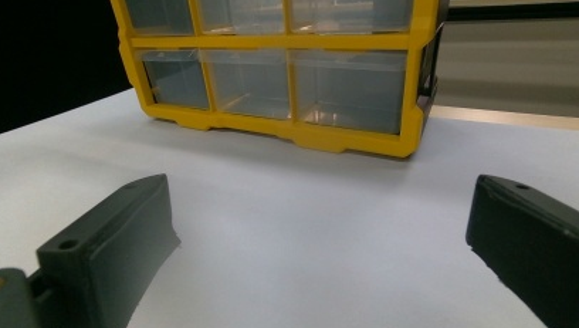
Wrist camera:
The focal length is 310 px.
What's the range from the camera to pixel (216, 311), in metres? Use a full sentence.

The camera is separated from pixel (216, 311) by 0.183 m.

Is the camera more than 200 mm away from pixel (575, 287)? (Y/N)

N

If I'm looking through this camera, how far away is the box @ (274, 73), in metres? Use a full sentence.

In this image, the depth of the box @ (274, 73) is roughly 0.344 m.

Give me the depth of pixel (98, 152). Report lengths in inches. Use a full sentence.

Pixel (98, 152) is at a depth of 15.2 in.

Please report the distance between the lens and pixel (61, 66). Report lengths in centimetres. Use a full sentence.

The distance from the camera to pixel (61, 66) is 100.5 cm.

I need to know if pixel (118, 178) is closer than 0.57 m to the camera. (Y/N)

Y

